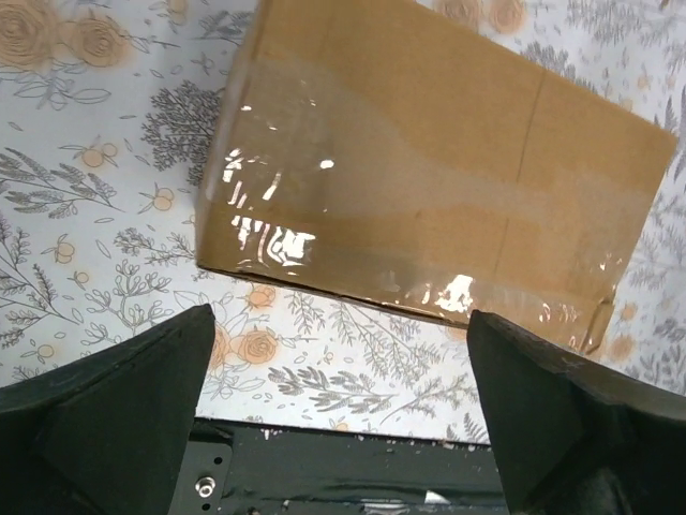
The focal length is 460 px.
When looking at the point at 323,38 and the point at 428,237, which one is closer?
the point at 323,38

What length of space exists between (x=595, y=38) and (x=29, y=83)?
0.406 metres

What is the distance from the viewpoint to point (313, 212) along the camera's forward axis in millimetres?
169

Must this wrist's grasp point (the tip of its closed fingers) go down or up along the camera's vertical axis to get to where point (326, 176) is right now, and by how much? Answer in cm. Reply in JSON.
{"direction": "up", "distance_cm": 4.9}

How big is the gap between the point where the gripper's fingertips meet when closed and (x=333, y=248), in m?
0.034

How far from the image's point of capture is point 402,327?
375 millimetres

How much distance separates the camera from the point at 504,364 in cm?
11.5

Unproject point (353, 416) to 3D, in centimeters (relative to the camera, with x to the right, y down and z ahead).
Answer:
(0.9, 13.2, 37.9)

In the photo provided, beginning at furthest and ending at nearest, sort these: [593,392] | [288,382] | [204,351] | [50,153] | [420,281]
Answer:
[288,382]
[50,153]
[420,281]
[204,351]
[593,392]

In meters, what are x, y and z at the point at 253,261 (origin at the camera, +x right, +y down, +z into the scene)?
(-0.032, 0.001, 0.165)

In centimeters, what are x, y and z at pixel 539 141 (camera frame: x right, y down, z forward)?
(8.1, -4.8, 18.9)

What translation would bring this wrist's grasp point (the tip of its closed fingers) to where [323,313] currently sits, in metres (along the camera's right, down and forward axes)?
(-0.014, 0.023, 0.202)

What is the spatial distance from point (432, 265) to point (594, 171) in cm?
8.5

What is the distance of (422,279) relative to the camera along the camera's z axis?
0.188 m

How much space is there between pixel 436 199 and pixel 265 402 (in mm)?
239

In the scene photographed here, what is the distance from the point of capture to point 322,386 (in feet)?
1.197

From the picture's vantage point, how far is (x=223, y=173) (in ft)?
0.511

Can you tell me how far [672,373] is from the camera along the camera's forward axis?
48.5cm

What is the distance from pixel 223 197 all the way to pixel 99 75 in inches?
7.16

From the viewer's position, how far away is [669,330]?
18.49 inches

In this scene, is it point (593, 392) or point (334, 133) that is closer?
point (593, 392)

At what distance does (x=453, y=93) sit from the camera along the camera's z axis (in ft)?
0.570

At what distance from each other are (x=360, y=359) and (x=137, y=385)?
0.285 metres

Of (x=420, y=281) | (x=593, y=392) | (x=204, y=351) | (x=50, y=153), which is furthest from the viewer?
(x=50, y=153)

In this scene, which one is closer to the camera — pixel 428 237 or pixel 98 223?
pixel 428 237

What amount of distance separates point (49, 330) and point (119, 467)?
25.7 cm

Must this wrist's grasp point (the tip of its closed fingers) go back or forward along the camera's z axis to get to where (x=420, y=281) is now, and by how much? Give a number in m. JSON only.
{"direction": "forward", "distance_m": 0.039}
